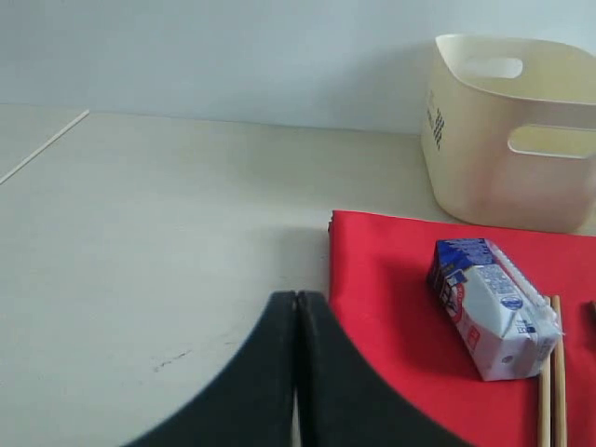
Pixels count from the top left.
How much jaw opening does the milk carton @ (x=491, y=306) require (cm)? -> about 6.1cm
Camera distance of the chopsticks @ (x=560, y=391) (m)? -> about 0.307m
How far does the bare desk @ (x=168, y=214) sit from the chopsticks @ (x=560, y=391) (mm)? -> about 373mm
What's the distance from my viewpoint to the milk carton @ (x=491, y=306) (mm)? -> about 314mm
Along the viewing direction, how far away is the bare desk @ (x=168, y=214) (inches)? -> about 19.0in
